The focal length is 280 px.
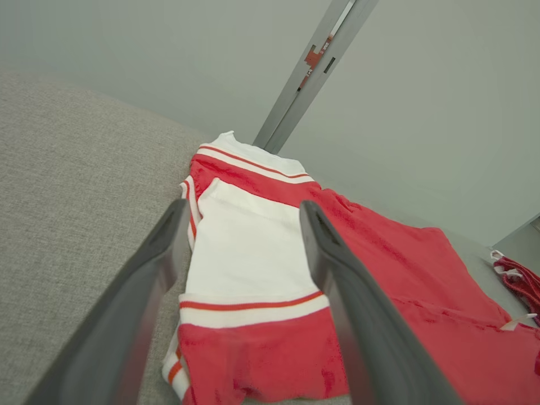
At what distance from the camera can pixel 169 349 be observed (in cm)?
14.3

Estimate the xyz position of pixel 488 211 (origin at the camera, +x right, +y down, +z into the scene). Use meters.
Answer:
(0.734, 0.030, 0.989)

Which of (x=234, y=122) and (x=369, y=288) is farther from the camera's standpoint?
(x=234, y=122)

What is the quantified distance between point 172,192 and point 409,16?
614 mm

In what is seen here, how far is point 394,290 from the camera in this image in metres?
0.28

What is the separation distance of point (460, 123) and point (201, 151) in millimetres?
744

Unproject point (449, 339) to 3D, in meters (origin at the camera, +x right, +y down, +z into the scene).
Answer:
(0.163, 0.125, 0.267)

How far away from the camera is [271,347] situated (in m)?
0.15

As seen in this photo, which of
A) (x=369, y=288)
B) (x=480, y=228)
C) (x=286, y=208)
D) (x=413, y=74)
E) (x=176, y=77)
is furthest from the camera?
(x=480, y=228)

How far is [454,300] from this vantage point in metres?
0.32

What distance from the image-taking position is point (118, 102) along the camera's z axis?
0.31 meters

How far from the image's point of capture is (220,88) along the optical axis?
0.59 m

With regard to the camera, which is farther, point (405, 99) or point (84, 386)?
point (405, 99)

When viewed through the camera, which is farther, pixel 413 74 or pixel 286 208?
pixel 413 74

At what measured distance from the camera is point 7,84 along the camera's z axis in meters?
0.23

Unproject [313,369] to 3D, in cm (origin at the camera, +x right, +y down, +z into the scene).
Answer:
(2.5, 9.7, 16.4)

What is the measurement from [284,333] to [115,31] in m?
0.61

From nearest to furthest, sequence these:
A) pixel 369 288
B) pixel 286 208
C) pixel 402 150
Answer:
pixel 369 288, pixel 286 208, pixel 402 150

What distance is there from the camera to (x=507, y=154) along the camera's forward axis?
0.84 metres

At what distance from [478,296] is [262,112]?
1.689ft

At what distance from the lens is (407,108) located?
694 mm

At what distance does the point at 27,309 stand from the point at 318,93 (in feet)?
2.11

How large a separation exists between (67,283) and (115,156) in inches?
4.96
